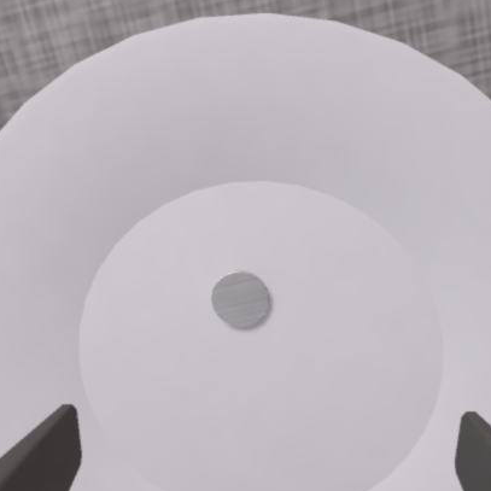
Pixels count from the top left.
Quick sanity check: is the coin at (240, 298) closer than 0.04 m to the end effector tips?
No.
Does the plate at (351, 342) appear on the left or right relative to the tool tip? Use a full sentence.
Measured against the claw, the plate at (351, 342) lies right.
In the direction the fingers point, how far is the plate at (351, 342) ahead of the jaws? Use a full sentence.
The remaining forward travel before the fingers are even with the plate at (351, 342) is 8.9 cm.
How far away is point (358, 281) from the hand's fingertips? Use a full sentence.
Measured at the fingertips, my distance to point (358, 281) is 9.8 cm.
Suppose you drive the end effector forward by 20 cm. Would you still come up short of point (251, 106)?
No.
